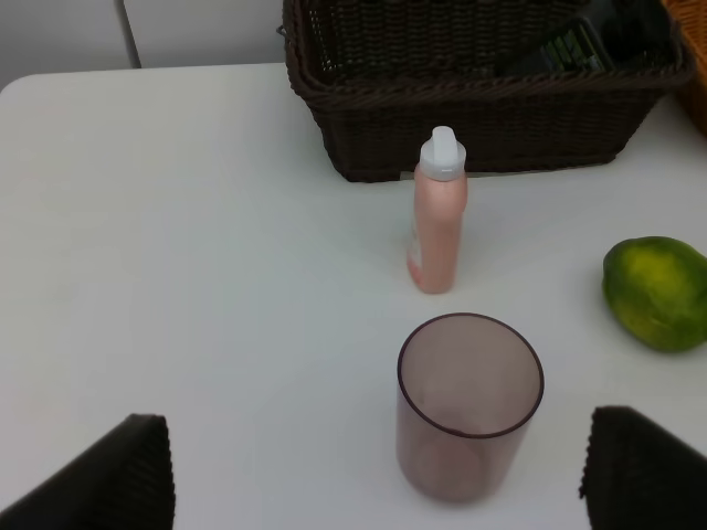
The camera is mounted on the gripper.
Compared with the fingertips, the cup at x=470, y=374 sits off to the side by six centimetres right.
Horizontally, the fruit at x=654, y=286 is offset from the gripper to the right.
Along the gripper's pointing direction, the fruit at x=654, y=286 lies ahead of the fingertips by twenty-seven centimetres.
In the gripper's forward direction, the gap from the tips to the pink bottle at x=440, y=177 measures twenty-nine centimetres.
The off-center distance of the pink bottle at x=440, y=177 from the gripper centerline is five centimetres right.
